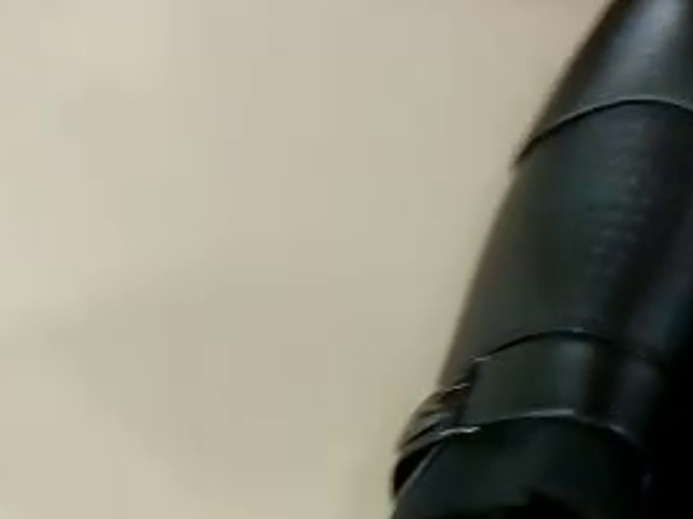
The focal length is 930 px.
Operator: Can you tell how far the spot at (584, 297) is from the camera in centimeters?
Robot: 21.9
Operator: How far back from the lens is the spot at (269, 451) in centimeters?
Robot: 34.0
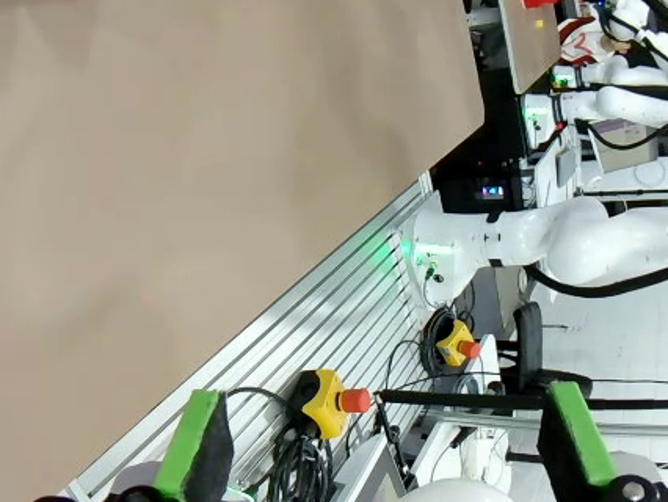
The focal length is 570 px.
Operator: Can you tell how far the spot at (66, 120) is from the camera in centimeters?
Robot: 38.7
Operator: How far back from the lens is the spot at (406, 29) in centimeters?
Robot: 88.9
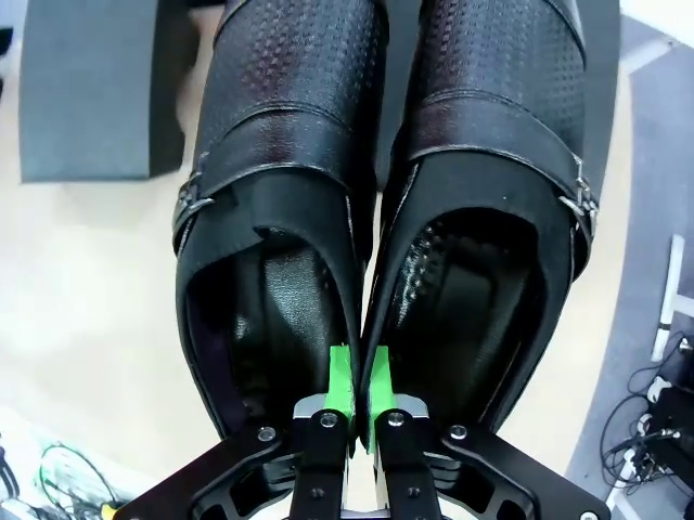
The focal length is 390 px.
Operator: Can you tell how far the spot at (554, 440) is from the camera in centimeters?
Robot: 38.5
Operator: How far back from the lens is the spot at (271, 468) in centimeters?
Robot: 10.0
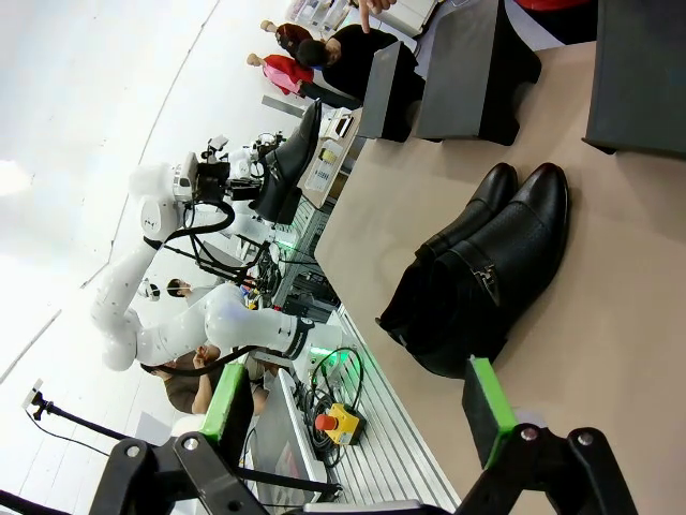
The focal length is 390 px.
Operator: Can you tell how far the spot at (382, 489) is from the camera in centimeters?
Robot: 68.6
Operator: How far back from the lens is the spot at (184, 186) in centimeters?
Robot: 77.3
